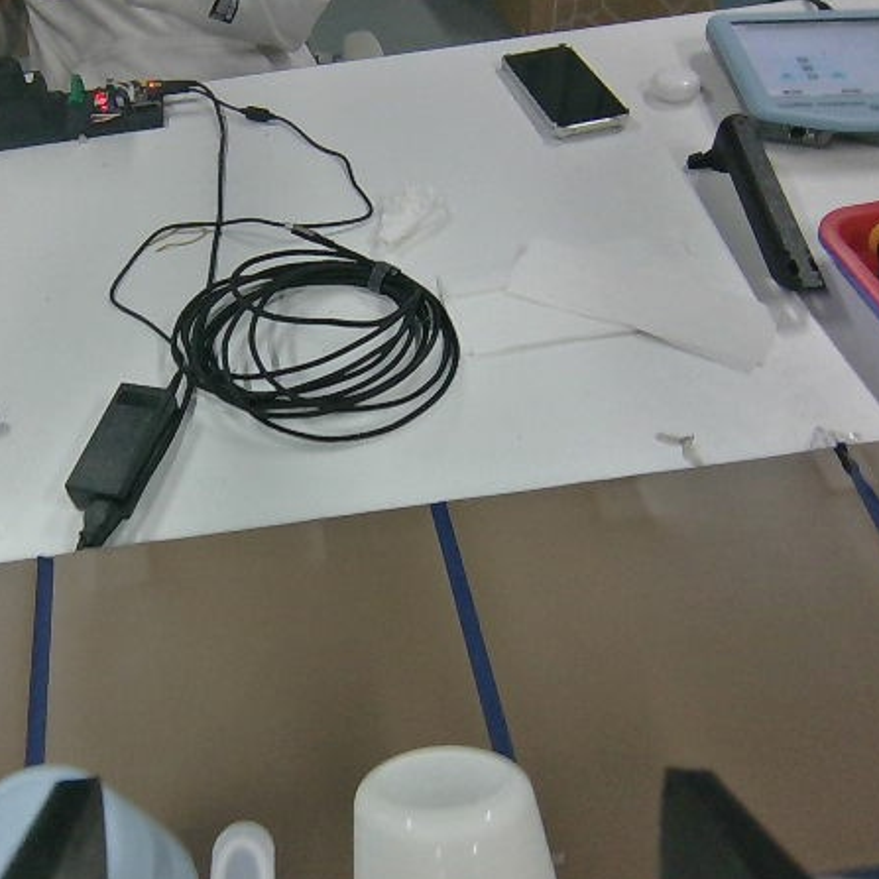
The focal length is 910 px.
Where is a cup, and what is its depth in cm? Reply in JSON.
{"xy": [453, 858], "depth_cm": 28.6}
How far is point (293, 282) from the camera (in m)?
0.785
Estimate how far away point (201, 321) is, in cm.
76.3
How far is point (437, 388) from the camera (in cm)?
70.4
